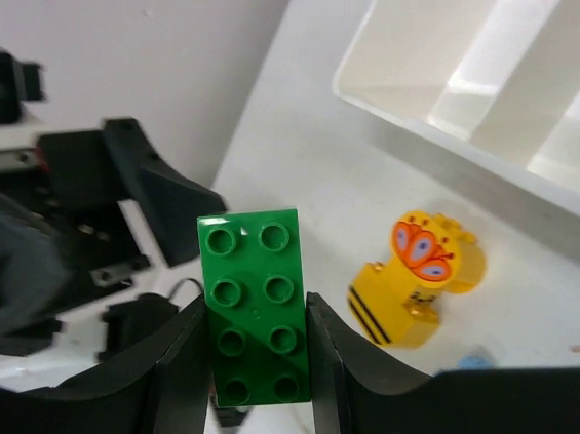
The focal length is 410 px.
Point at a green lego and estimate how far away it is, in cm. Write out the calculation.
Location: (249, 250)
Opposite edges: (246, 214), (264, 404)
Span in pixels = √((264 - 246)² + (404 - 214)²) = 191 px
Actual span ≈ 6.1 cm
Distance from the camera = focal length × actual span / span in pixels = 410 × 6.1 / 191 = 13.1 cm
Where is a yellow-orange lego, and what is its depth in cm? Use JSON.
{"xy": [436, 257], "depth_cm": 26.1}
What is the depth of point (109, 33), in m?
0.56
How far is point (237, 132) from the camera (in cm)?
62.4
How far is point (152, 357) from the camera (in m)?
0.09
